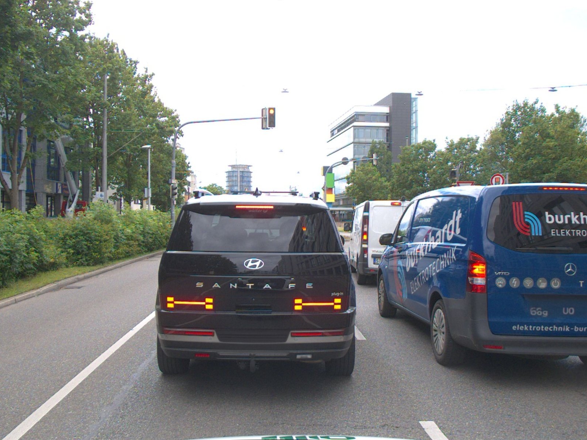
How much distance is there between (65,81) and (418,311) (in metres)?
22.8

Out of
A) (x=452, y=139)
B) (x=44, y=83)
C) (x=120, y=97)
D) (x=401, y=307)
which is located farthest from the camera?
(x=452, y=139)

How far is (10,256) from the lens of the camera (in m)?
12.4

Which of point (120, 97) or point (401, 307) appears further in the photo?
point (120, 97)

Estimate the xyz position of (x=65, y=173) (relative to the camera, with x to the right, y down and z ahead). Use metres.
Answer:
(-16.07, -3.13, 41.40)

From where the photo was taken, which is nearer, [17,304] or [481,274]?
[481,274]

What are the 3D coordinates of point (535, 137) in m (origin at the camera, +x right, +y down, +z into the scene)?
(18.46, -6.00, 45.74)

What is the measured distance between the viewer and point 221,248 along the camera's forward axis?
4.96 metres

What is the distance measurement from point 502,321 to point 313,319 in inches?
74.1

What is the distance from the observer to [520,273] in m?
5.53

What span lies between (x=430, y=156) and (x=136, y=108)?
112 feet

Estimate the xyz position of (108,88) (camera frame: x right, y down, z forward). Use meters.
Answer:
(-13.91, -9.42, 44.12)

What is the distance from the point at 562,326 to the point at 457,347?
104 centimetres

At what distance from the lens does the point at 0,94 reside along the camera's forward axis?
953 inches

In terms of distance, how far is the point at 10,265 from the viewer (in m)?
12.3

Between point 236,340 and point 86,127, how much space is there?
137 feet

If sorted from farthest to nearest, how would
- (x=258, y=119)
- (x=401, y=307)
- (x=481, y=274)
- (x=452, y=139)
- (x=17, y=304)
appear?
1. (x=452, y=139)
2. (x=258, y=119)
3. (x=17, y=304)
4. (x=401, y=307)
5. (x=481, y=274)

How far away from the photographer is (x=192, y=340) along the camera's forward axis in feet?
16.0

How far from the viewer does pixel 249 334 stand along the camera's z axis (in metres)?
4.89

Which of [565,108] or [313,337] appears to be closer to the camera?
[313,337]

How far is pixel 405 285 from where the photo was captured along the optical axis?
326 inches

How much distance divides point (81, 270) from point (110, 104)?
91.8 ft

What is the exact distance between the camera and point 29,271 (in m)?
13.8
